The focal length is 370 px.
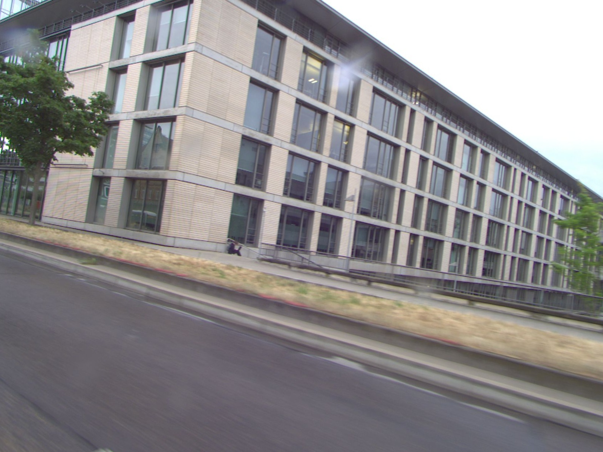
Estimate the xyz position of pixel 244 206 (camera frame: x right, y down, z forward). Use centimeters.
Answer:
(-382, -125, 2510)

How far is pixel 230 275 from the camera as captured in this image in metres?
11.3

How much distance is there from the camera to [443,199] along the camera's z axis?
38.7 metres

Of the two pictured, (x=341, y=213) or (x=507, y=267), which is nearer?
(x=341, y=213)

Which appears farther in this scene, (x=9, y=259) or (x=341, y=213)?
(x=341, y=213)

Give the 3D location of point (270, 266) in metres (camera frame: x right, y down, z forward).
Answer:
(-1.56, 1.94, 18.41)

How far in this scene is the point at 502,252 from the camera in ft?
155

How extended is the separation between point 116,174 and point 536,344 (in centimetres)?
2485

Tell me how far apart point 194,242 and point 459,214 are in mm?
32927

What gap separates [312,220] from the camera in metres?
28.0

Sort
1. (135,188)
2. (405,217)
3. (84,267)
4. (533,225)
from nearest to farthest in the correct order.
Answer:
(84,267)
(135,188)
(405,217)
(533,225)

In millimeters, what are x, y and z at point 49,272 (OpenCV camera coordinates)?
(-5929, 1049, 8754)

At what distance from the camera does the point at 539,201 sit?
5372 cm

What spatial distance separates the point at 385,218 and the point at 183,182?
1934 centimetres

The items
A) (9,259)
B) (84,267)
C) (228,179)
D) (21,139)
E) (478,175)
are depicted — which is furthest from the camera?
(478,175)

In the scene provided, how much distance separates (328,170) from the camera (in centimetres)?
2933

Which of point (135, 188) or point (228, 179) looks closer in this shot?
point (228, 179)

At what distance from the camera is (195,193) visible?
872 inches

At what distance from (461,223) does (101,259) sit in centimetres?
3978

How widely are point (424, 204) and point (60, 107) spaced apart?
30034 millimetres

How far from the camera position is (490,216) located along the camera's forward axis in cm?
4456

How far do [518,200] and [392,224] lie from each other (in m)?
26.1

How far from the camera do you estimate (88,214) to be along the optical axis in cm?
2578
